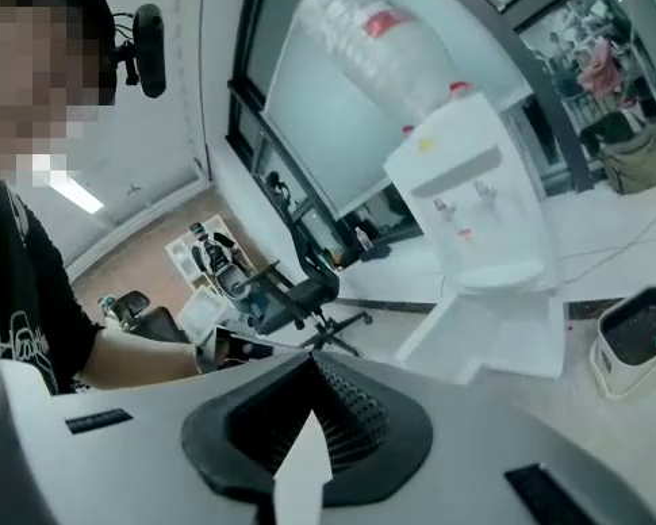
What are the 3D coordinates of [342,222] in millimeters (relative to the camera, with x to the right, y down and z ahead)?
(142, -375, 1898)

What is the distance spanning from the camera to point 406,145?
428 millimetres

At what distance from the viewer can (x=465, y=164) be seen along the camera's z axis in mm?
362

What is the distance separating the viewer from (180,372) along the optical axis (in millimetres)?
232

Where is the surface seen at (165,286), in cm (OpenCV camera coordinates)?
(-254.6, 40.6, 268.1)

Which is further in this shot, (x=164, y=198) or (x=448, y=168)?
(x=164, y=198)

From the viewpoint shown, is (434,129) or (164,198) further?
(164,198)

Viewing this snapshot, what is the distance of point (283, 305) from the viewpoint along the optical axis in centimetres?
109.3

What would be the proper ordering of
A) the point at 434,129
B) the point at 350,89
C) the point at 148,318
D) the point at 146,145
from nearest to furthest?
the point at 434,129 < the point at 350,89 < the point at 148,318 < the point at 146,145

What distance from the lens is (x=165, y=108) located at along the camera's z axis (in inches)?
60.66

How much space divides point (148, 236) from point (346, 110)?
3556mm

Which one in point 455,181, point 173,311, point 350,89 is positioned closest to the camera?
point 455,181

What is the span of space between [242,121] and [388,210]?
2154mm

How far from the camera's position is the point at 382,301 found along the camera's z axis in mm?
1513

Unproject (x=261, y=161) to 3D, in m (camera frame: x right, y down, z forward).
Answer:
(-0.793, -1.216, 2.222)

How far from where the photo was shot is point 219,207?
3189mm

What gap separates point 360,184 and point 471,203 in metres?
1.120

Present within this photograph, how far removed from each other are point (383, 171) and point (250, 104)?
4.957ft

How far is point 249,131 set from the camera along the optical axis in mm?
2165

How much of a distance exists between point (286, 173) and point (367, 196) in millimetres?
1037

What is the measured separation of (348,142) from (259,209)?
1.614 meters

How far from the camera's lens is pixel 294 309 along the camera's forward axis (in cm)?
109.9

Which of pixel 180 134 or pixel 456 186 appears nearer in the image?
pixel 456 186
